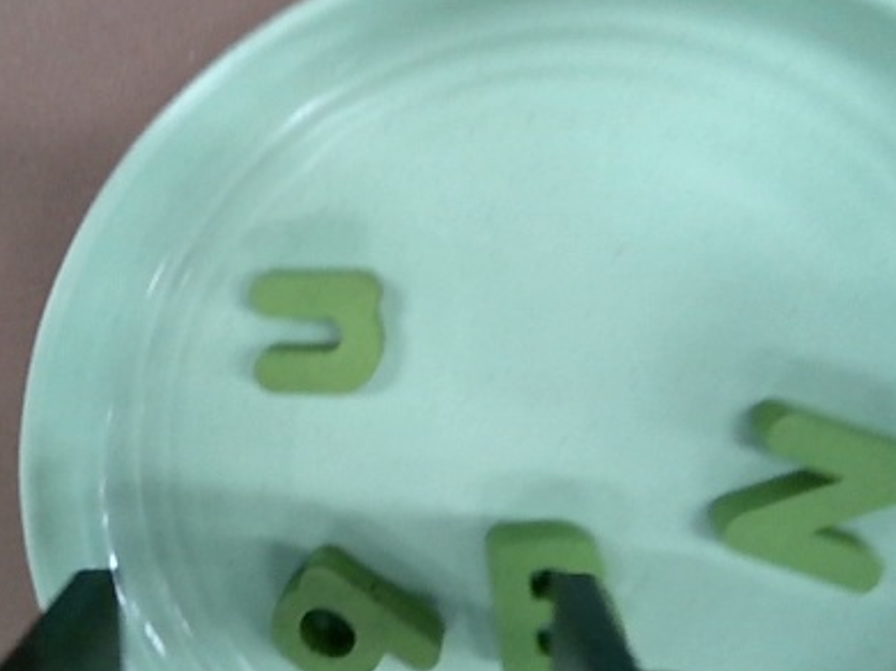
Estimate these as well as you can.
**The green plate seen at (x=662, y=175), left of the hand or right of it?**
right

